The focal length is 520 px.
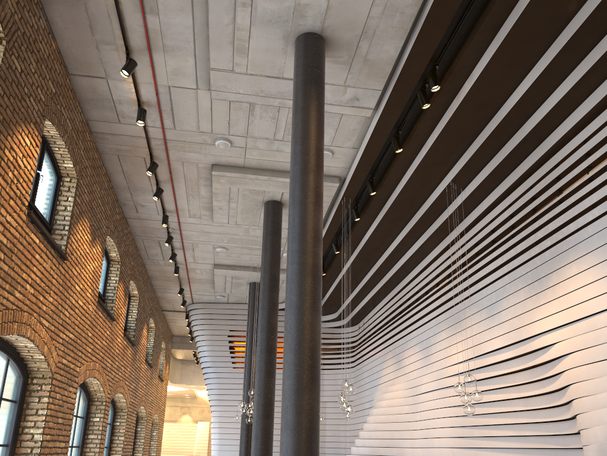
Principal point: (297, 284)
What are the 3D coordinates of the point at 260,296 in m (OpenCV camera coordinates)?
(-0.69, 0.22, 9.82)

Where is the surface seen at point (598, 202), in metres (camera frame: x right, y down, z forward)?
(3.52, -0.95, 6.10)

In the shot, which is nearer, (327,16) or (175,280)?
(327,16)

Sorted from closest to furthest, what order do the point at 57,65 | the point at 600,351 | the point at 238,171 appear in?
the point at 600,351
the point at 57,65
the point at 238,171

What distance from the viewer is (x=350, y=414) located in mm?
8996

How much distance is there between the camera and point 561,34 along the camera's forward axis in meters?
5.75

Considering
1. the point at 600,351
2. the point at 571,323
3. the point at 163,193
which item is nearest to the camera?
the point at 600,351

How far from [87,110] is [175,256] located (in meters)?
5.66

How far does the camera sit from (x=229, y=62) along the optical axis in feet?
22.0

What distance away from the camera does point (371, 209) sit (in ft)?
34.4

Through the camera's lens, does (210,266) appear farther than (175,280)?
No

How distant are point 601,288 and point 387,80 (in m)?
3.79

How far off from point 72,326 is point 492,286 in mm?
6670

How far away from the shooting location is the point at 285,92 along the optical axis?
7.24m

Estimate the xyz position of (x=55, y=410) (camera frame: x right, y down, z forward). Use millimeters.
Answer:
(-3586, 1863, 7743)

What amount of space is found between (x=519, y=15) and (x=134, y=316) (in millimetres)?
11492

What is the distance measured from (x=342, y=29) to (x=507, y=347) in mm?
5020

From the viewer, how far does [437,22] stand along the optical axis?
5916 mm

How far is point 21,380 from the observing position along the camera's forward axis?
7212 millimetres

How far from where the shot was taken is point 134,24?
6.32 metres

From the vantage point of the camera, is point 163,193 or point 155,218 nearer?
point 163,193

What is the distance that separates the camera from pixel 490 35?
6.07m

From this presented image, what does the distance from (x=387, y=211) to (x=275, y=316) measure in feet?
9.78
